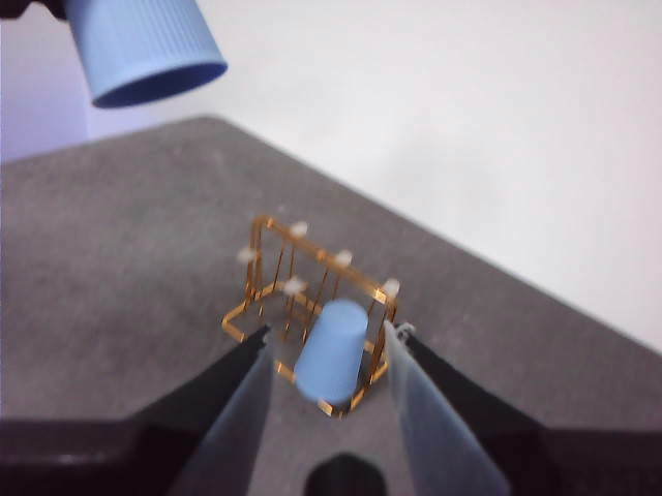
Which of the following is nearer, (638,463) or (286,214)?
(638,463)

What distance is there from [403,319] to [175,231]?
1.375 feet

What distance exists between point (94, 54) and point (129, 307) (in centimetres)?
49.2

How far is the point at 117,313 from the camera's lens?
654 millimetres

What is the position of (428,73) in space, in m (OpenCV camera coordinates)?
(0.162, -0.314, 0.849)

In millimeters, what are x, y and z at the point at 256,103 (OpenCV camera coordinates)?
(-199, -341, 1116)

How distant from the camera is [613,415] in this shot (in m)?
0.69

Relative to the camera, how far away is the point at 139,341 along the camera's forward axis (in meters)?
0.63

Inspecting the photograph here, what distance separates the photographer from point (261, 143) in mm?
1125

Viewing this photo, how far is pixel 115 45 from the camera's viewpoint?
243 mm

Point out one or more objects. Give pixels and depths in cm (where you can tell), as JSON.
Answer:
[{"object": "cup rack", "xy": [301, 280]}, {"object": "bench", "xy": [115, 259], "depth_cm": 73.2}]

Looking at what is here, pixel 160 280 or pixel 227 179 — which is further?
pixel 227 179

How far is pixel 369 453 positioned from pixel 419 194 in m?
0.55

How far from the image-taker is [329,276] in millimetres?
800

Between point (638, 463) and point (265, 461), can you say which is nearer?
point (638, 463)

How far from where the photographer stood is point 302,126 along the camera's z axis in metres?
1.07

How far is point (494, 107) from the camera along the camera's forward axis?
0.81 meters

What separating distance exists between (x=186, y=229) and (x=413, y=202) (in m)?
0.46
